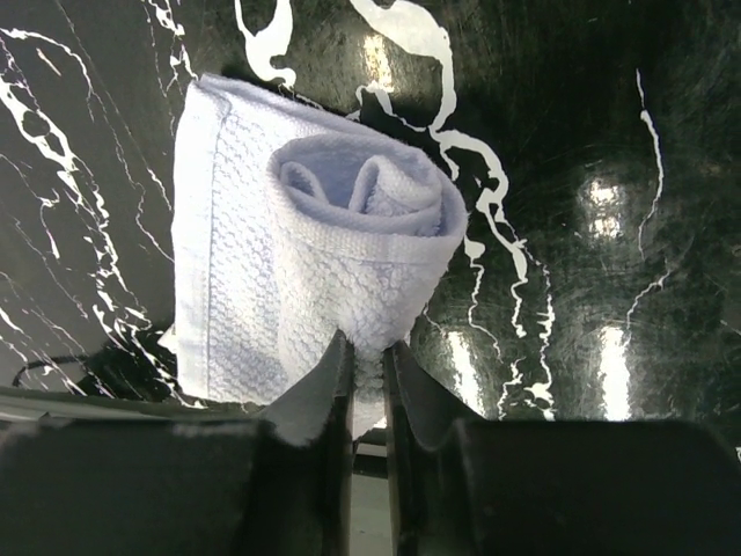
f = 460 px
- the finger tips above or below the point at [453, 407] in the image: above
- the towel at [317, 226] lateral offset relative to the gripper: 1.2 centimetres left
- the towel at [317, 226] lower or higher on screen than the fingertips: higher
